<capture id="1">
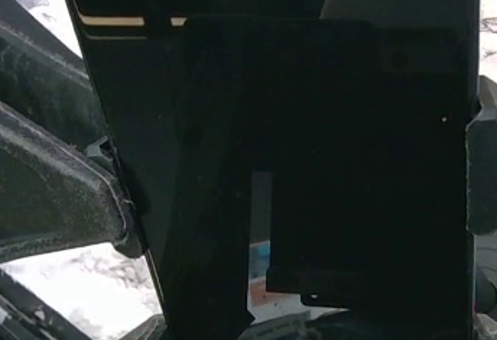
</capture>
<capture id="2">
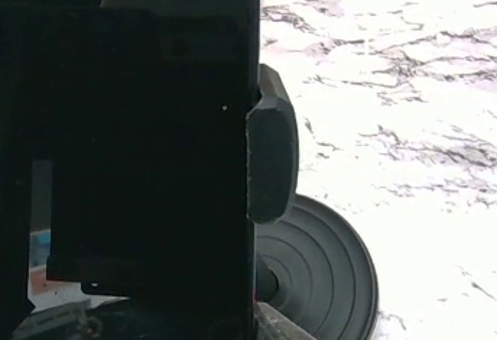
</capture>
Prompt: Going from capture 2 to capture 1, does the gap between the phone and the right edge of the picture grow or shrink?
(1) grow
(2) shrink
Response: 2

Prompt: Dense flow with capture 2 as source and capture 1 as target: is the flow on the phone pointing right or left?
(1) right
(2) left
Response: 1

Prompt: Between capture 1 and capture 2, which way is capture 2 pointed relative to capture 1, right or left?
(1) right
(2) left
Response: 1

